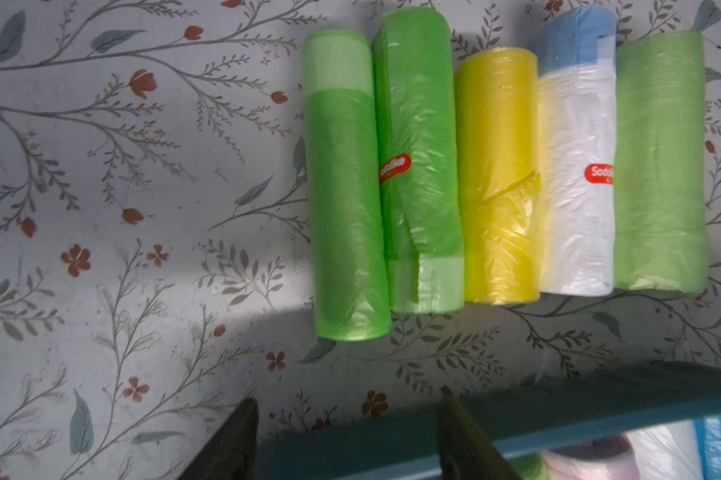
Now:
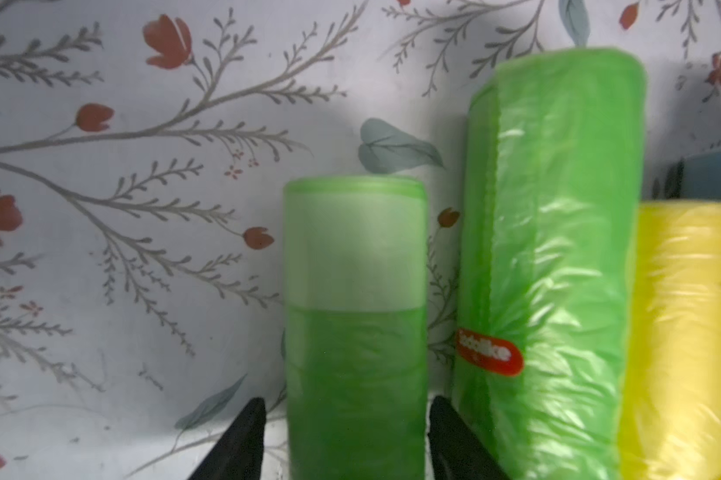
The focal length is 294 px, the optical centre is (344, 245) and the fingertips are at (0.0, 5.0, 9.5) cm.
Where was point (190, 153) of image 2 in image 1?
[242, 51]
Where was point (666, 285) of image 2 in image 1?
[487, 93]
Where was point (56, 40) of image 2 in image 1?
out of view
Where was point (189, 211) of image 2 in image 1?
[242, 82]
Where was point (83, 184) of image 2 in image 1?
[187, 67]
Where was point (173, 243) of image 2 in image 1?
[233, 99]
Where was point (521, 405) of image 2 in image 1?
[412, 183]
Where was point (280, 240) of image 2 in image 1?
[290, 98]
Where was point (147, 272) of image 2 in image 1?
[220, 115]
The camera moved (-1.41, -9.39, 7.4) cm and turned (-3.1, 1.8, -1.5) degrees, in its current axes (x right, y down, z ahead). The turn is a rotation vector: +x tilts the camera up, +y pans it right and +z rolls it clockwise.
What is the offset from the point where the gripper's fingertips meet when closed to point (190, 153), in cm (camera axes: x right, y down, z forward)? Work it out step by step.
Match in image 1: (242, 51)
Lens distortion: small, but non-square pixels can throw off triangulation
Estimated depth ≈ 9.6 cm
Right of the camera ≈ -5.1 cm
Down from the camera ≈ -2.8 cm
Offset = (right, down, depth) - fingertips = (-5.1, -2.8, 9.6) - (0.0, 5.0, 9.5) = (-5.1, -7.8, 0.1) cm
Would closing now pinch that exact spot? no
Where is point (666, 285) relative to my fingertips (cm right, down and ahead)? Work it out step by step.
Match in image 1: (487, 93)
Lens distortion: small, but non-square pixels can throw off triangulation
Estimated depth ≈ 8.2 cm
Right of the camera = (x - centre x) · depth / focal length = (666 - 344) · 8.2 / 294 = 9.0 cm
Down from the camera = (y - centre y) · depth / focal length = (285 - 245) · 8.2 / 294 = 1.1 cm
Offset = (right, down, depth) - fingertips = (9.0, 1.1, 8.2) - (0.0, 5.0, 9.5) = (9.0, -3.9, -1.3) cm
Would closing now pinch that exact spot? no
